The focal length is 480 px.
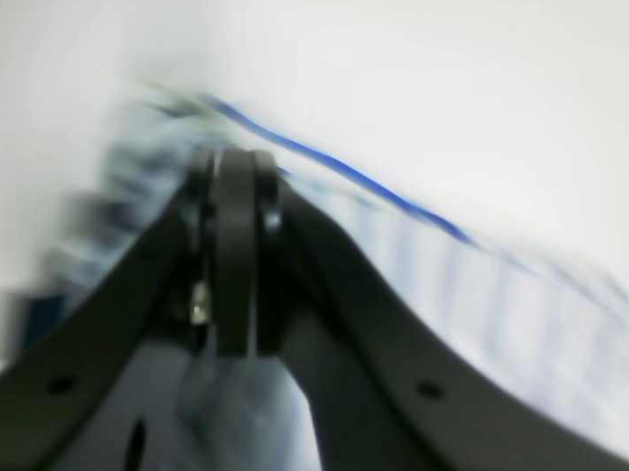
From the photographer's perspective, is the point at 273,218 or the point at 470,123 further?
the point at 470,123

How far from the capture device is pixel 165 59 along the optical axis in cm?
26.1

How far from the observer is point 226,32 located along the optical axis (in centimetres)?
26.4

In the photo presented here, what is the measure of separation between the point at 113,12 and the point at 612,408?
320 mm

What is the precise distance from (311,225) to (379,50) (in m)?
0.195

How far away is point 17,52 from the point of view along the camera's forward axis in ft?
0.871

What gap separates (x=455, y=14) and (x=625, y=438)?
0.209 metres

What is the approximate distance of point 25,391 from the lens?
2.09 inches

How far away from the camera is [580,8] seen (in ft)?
0.856

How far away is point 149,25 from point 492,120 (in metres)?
0.193

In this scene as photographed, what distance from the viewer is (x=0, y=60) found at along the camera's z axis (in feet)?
0.868

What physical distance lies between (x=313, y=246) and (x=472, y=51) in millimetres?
211

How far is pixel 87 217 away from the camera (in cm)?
24.4

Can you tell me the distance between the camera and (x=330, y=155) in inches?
9.72

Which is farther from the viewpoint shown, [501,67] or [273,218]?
[501,67]

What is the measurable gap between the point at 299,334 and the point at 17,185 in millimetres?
232

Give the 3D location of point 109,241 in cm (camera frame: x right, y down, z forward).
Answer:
(-10.8, 0.3, 24.1)

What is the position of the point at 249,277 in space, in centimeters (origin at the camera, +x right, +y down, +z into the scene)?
(-1.2, 0.8, 8.9)

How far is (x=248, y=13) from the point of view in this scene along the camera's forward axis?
0.872ft

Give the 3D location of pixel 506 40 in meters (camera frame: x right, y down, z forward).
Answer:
(0.096, -0.099, 0.258)
